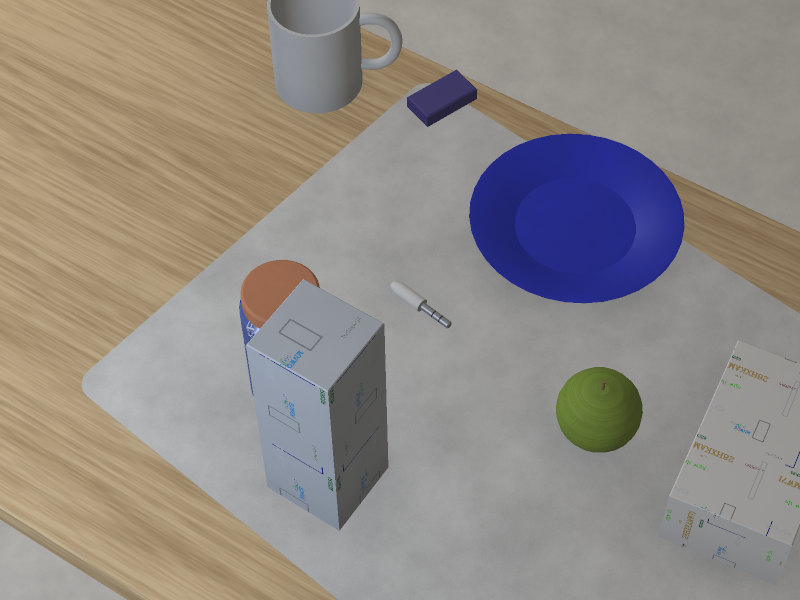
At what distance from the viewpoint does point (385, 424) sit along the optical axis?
1230 millimetres

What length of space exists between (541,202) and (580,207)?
34 mm

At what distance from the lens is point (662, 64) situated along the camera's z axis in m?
2.527

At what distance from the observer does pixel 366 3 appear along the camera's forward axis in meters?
2.607

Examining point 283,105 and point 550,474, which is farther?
point 283,105

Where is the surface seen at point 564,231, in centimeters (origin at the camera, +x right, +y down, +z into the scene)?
(13.9, -5.8, 141.3)

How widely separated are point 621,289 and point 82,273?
449 millimetres

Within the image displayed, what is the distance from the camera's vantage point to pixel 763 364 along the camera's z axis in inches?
49.68

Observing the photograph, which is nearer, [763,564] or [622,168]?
[763,564]

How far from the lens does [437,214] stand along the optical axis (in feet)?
4.690

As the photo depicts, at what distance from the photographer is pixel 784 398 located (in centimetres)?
124.4

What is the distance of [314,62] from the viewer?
4.736 feet

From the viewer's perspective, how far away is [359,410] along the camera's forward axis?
1.165 meters

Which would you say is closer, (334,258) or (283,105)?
(334,258)

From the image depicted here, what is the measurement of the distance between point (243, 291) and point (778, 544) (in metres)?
0.425

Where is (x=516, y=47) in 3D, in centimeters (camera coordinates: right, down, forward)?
(17.8, -38.6, 255.0)

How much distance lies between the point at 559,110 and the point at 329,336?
142.0 centimetres
